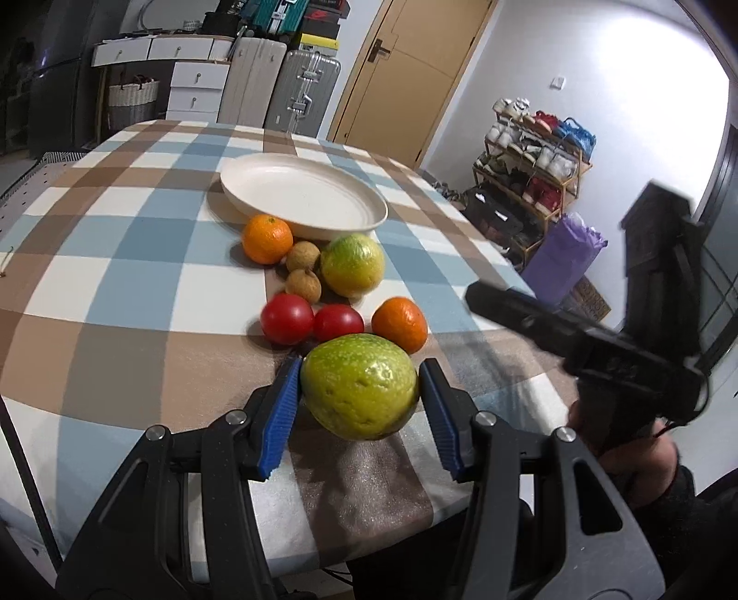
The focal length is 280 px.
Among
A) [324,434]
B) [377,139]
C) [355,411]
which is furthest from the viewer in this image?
[377,139]

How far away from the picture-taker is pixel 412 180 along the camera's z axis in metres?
0.676

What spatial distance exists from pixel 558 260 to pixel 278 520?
1680 millimetres

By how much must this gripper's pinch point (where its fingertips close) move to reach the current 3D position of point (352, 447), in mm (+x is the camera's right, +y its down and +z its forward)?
(-5, 59, 19)

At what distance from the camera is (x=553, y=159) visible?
4.135 feet

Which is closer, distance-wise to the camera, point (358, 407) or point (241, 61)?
point (358, 407)

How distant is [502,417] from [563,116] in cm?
223.9

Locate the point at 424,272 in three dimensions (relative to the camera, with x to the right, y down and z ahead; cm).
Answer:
(7.6, -2.0, 33.7)

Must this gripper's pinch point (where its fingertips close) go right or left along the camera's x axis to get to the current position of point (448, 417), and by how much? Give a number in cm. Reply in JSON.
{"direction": "right", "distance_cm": 2.7}

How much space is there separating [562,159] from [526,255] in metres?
0.646

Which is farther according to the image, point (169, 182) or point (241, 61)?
point (241, 61)

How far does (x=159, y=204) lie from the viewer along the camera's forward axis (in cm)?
24.9

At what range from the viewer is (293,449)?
0.446 feet

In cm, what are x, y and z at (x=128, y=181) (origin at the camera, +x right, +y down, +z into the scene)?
(-30.8, -14.3, 26.0)

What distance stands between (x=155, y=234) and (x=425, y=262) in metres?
0.314

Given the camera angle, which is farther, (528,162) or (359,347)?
(528,162)

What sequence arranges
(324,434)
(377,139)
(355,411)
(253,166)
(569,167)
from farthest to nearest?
(377,139)
(569,167)
(253,166)
(324,434)
(355,411)

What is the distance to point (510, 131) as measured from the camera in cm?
148.4

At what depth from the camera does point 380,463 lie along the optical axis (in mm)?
146

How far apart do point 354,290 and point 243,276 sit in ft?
0.309

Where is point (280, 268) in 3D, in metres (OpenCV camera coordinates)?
(-0.072, -0.019, 0.247)

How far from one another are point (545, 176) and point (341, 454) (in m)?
1.797

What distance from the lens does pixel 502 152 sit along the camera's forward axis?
1615mm

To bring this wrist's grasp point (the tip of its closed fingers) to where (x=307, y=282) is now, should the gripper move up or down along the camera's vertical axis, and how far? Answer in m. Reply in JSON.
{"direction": "up", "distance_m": 0.040}

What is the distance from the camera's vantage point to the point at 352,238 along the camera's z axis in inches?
8.92

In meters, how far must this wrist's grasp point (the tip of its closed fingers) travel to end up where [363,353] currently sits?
0.016

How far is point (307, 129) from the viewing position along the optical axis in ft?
5.772
